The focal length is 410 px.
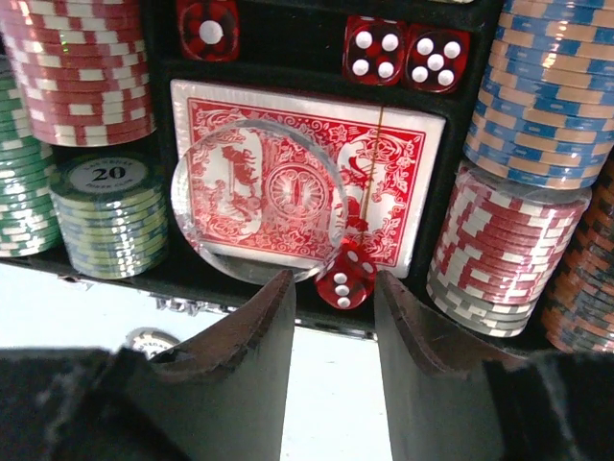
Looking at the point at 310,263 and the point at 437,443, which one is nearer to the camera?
the point at 437,443

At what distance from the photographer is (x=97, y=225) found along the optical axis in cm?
15.1

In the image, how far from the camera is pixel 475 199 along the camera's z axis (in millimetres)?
122

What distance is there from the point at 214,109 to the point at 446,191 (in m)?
0.083

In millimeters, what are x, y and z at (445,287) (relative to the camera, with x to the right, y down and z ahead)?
(49, 20, 142)

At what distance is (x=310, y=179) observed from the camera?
0.467 feet

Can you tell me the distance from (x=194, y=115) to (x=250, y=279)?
64mm

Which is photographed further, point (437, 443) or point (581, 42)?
point (581, 42)

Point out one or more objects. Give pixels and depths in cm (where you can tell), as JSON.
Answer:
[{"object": "tilted red die", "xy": [346, 275], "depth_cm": 14.5}, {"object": "clear round disc", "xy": [255, 197]}, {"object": "red card deck", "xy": [309, 183], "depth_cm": 14.3}]

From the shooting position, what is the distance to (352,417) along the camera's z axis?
256 millimetres

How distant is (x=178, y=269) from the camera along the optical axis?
169 mm

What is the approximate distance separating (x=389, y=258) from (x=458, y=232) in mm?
33

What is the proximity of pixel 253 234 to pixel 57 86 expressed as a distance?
0.076 m

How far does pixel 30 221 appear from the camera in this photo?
0.165 meters

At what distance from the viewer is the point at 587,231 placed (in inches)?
5.02

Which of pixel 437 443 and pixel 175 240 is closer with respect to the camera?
pixel 437 443

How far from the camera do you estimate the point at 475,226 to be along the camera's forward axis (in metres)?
0.125

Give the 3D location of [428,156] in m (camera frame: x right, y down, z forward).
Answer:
(0.040, -0.024, 0.133)
